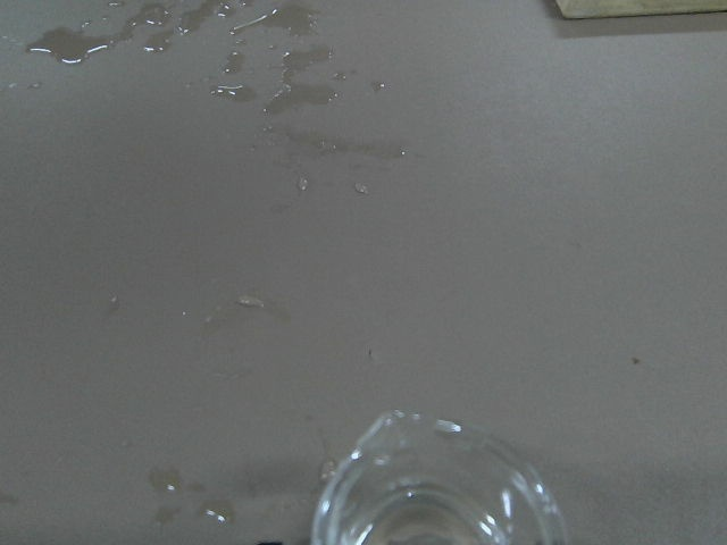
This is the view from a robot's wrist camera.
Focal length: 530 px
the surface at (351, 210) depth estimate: 9.3 inches
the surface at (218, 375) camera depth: 7.5 inches
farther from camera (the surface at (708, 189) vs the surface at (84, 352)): The surface at (708, 189)
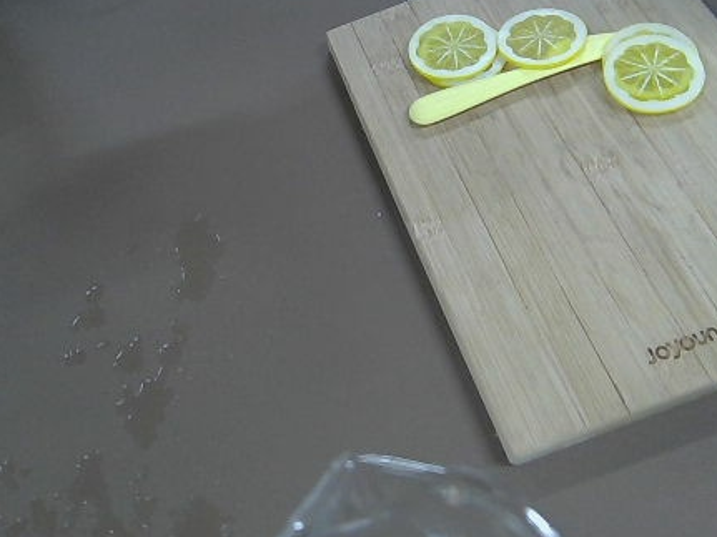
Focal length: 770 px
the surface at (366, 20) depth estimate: 21.6 inches
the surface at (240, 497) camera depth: 16.7 inches
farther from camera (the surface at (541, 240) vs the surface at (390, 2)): The surface at (390, 2)
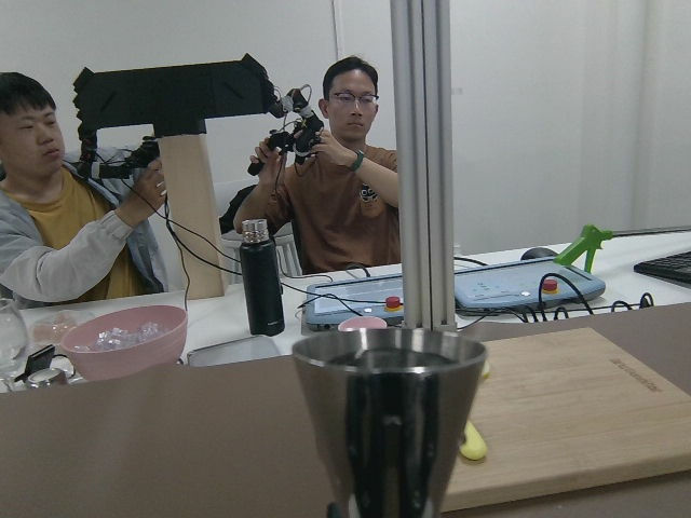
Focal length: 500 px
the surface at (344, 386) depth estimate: 5.1 inches
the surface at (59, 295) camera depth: 48.9 inches
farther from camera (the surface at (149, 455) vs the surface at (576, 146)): The surface at (576, 146)
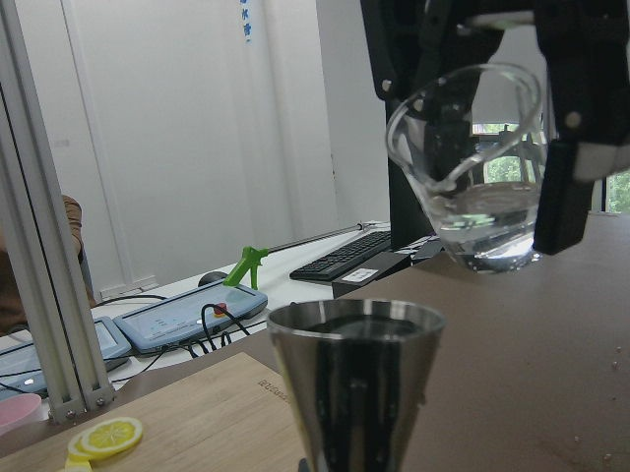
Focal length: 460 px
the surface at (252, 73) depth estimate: 98.0 inches
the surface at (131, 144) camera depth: 95.5 inches
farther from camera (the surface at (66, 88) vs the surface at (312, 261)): The surface at (66, 88)
